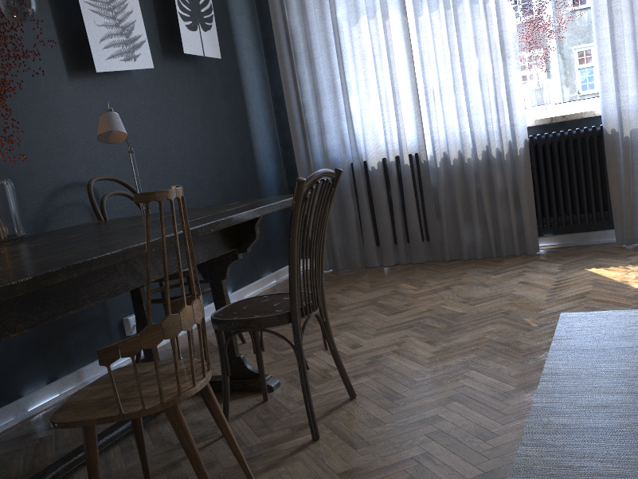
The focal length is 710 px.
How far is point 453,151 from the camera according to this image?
4.56 m

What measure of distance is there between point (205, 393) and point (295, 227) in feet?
1.84

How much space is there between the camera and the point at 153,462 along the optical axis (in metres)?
2.21

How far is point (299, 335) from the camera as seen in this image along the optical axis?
2.20 m

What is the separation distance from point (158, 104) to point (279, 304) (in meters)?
2.05

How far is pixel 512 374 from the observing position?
8.02ft

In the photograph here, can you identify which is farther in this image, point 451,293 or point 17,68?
point 451,293

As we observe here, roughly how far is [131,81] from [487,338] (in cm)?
227

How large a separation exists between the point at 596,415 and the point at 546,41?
3.23m

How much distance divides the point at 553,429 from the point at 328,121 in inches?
130

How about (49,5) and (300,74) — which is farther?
(300,74)

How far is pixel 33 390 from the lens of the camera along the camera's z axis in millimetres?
2977

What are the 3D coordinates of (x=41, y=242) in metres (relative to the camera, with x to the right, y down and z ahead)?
(-0.92, 0.01, 2.37)

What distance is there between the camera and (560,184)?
4.39m

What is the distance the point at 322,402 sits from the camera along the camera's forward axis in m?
2.50

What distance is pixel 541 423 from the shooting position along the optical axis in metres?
2.01

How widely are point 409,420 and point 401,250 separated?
106 inches

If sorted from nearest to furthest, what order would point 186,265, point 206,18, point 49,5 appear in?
1. point 186,265
2. point 49,5
3. point 206,18

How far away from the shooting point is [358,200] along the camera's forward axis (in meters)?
4.90

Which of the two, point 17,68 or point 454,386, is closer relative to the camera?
point 454,386

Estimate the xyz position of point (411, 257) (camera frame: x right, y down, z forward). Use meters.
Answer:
(0.64, 0.12, 4.85)

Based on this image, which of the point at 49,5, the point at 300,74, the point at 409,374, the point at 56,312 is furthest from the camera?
the point at 300,74

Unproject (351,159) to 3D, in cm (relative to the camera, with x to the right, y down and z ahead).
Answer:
(23, -56, 492)
